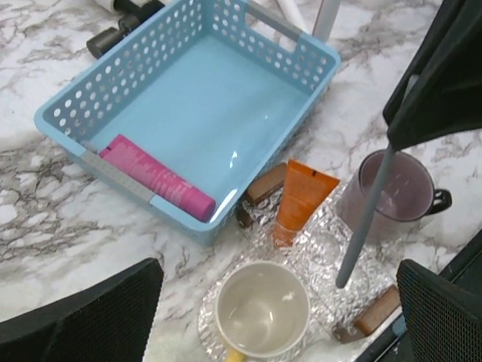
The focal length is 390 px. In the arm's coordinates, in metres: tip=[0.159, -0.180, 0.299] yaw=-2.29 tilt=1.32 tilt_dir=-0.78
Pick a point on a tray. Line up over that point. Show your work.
Tray: pixel (207, 94)
Going straight down, the gripper lands at: (238, 340)
Gap right in the image: about -0.054 m
Gap up in the image: about 0.329 m
Image right, in the arm's axes = (cos(yaw), sin(yaw)) = (cos(-2.29), sin(-2.29)) = (-0.659, -0.752)
Image up, in the arm's axes = (-sin(yaw), cos(yaw)) = (0.752, -0.659)
Move = gap right * image right + gap up * image up = -0.054 * (-0.659, -0.752) + 0.329 * (0.752, -0.659) = (0.283, -0.176) m
New position = tip + move = (0.159, -0.180) + (0.283, -0.176) = (0.442, -0.356) m
Length of the move = sqrt(0.283^2 + (-0.176)^2) = 0.333 m
Lined up before moving (within 0.02 m)? 0.333 >= 0.02, so no
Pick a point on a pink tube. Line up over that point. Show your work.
Pink tube: pixel (123, 153)
Going straight down, the gripper lands at: (238, 340)
Gap right in the image: about -0.140 m
Gap up in the image: about 0.218 m
Image right, in the arm's axes = (cos(yaw), sin(yaw)) = (cos(-2.29), sin(-2.29)) = (-0.659, -0.752)
Image up, in the arm's axes = (-sin(yaw), cos(yaw)) = (0.752, -0.659)
Move = gap right * image right + gap up * image up = -0.140 * (-0.659, -0.752) + 0.218 * (0.752, -0.659) = (0.256, -0.038) m
New position = tip + move = (0.159, -0.180) + (0.256, -0.038) = (0.415, -0.218) m
Length of the move = sqrt(0.256^2 + (-0.038)^2) = 0.259 m
Lined up before moving (within 0.02 m)? 0.259 >= 0.02, so no
